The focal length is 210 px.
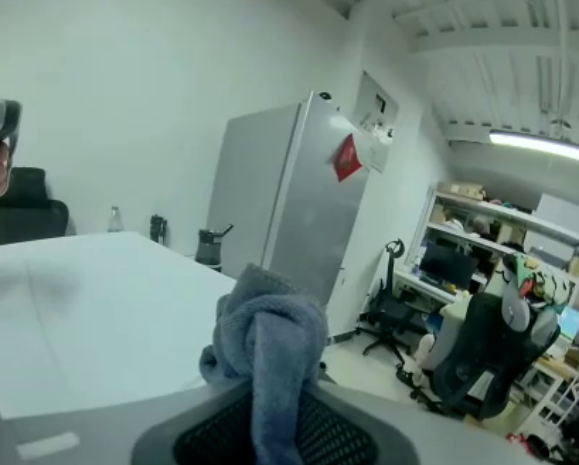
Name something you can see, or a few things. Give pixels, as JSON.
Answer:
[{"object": "cloth", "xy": [265, 332]}]

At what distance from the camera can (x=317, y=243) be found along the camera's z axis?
882 mm

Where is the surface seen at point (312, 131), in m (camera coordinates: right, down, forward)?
(0.075, -0.338, 0.697)

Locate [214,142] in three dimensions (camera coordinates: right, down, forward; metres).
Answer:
(-0.398, -0.496, 1.112)

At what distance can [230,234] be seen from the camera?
3.044 ft

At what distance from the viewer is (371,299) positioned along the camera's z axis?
217.8 centimetres

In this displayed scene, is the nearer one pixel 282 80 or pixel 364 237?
pixel 282 80

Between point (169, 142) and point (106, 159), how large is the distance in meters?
0.315

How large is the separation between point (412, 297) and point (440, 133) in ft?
7.225

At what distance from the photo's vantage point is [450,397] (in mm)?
768

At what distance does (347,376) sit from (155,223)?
173.4 centimetres

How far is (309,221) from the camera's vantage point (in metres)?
0.804

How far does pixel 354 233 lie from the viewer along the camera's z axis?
1.572 meters

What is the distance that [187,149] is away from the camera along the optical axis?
3.429 ft

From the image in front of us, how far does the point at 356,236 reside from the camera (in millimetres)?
1592

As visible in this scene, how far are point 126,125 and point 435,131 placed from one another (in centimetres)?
313.9

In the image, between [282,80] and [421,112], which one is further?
[421,112]

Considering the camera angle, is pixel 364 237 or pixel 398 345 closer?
pixel 364 237
